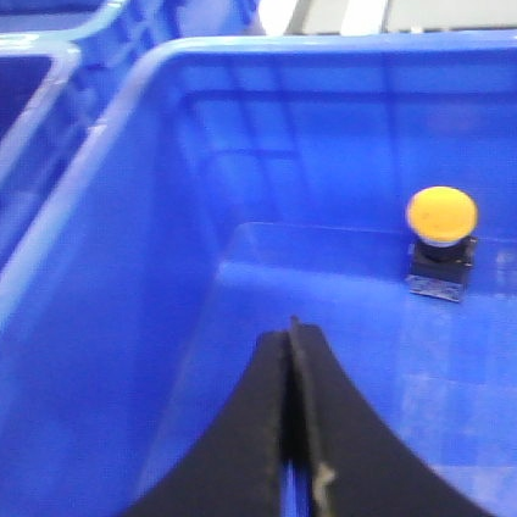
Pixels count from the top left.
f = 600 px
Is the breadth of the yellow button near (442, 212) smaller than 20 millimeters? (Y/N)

N

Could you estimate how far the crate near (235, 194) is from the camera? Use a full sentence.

In this image, the depth of the crate near (235, 194) is roughly 422 millimeters.

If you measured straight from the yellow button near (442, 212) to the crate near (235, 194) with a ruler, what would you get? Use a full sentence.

A string stretched from the yellow button near (442, 212) to the crate near (235, 194) would measure 155 millimeters.

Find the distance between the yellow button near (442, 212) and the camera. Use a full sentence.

The camera sees the yellow button near (442, 212) at a depth of 326 millimeters.

